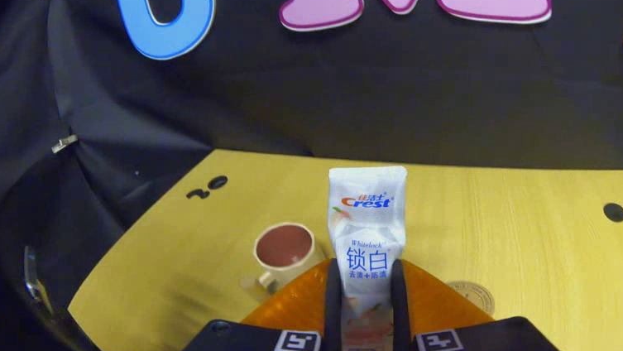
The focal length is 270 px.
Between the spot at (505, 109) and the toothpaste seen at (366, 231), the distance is 360 millimeters.
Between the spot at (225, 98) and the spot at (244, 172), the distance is 201 millimeters.
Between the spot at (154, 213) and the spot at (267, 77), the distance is 445 millimeters.
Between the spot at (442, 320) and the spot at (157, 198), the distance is 831 millimeters.
